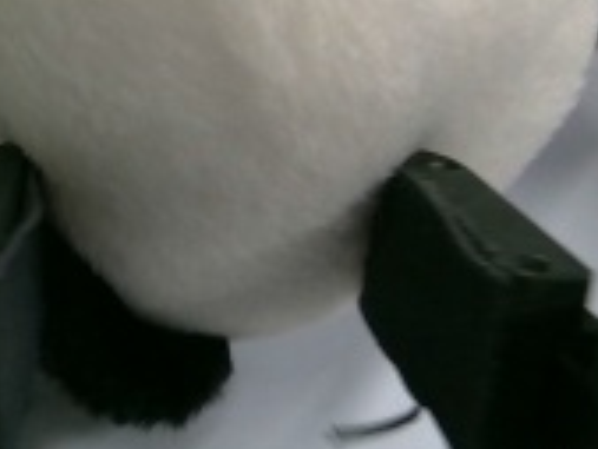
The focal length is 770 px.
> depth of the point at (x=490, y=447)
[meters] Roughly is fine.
0.08
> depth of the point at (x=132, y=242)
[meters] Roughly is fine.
0.10
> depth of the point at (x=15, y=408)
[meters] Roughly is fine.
0.08
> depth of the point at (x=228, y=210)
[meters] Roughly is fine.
0.09
